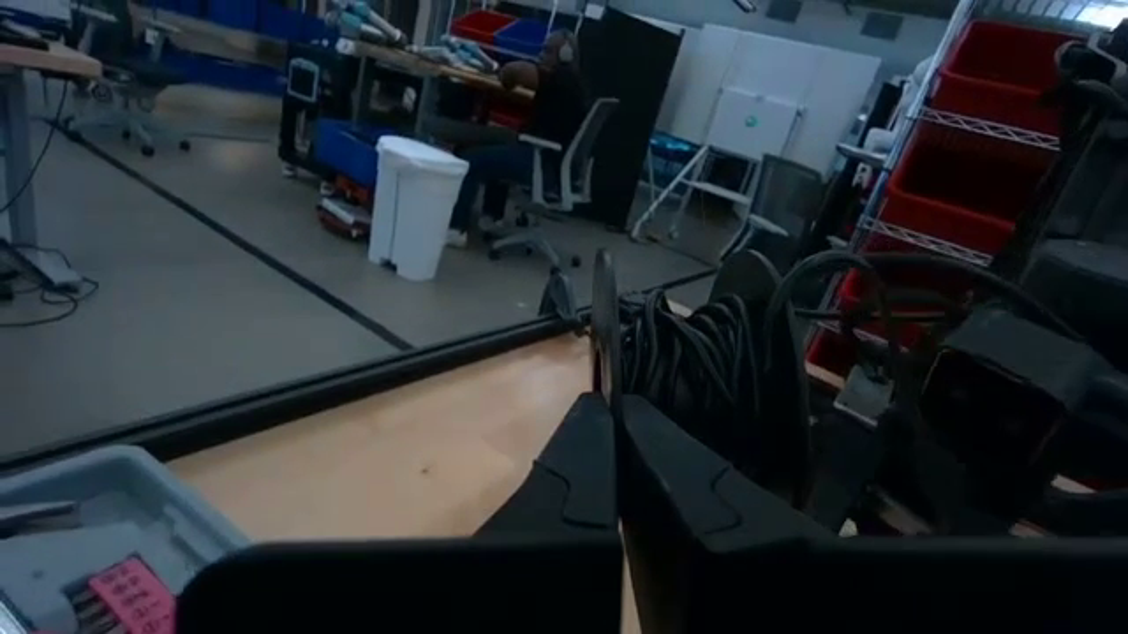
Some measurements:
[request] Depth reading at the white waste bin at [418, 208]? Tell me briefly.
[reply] Estimated at 2.78 meters.
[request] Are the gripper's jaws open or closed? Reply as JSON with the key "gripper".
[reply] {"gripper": "closed"}
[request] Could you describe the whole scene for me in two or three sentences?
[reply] Two black gripper jaws point across a light wooden surface, with a spool of black cable just beyond them and a grey tray holding a pink label at the lower left. Behind, a person wearing headphones sits on an office chair at a cluttered workbench near a white bin. Wire shelving with red bins stands on the right, and white boards stand towards the back.
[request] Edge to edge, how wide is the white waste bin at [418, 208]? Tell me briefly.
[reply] About 0.39 meters, judging by the image.
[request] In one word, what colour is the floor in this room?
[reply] Grey
